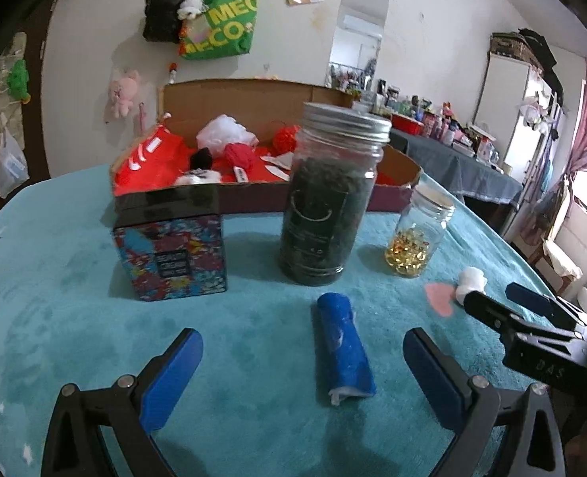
(1) The rolled blue cloth located at (344,347) is it farther from camera than the spot at pixel (141,105)?
Solution: nope
(2) Need the farther of the open cardboard box located at (262,187) and the spot at pixel (420,348) from the camera.
Solution: the open cardboard box located at (262,187)
(3) Depth-wise, which is further back, the patterned tin located at (173,249) or the spot at pixel (385,452)?
Solution: the patterned tin located at (173,249)
(4) 100 cm — is the spot at pixel (344,64) closer than that to the camera?
Solution: nope
